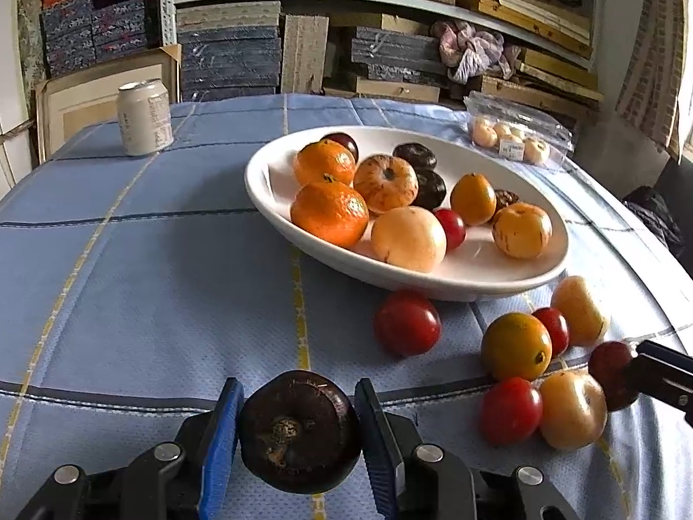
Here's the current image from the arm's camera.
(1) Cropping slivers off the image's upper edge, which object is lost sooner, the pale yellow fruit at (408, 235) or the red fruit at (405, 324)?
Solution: the pale yellow fruit
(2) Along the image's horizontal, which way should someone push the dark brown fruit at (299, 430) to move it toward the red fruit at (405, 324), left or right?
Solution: right
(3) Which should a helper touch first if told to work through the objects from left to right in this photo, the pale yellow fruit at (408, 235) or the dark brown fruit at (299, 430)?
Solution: the dark brown fruit
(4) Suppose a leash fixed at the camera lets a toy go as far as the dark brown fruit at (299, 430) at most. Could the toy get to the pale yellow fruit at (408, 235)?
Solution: no
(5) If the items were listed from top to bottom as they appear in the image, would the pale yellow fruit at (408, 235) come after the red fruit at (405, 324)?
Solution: no
